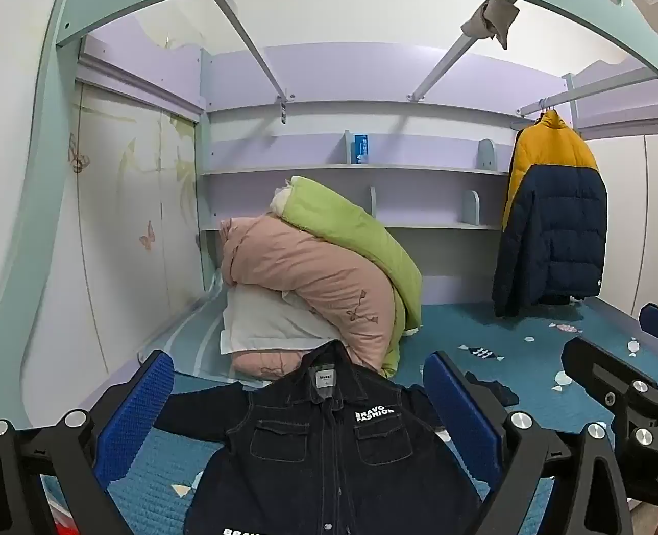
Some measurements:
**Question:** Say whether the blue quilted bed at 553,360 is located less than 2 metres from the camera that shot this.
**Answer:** yes

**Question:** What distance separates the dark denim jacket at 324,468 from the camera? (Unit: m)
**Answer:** Looks like 0.539 metres.

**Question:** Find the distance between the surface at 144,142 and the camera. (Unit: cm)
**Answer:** Approximately 83.4 centimetres.

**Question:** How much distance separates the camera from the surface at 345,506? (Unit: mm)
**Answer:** I'd estimate 445 millimetres.

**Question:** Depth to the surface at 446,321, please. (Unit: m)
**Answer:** Roughly 1.260 metres from the viewpoint.

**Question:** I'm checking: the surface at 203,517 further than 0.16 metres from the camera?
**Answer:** yes

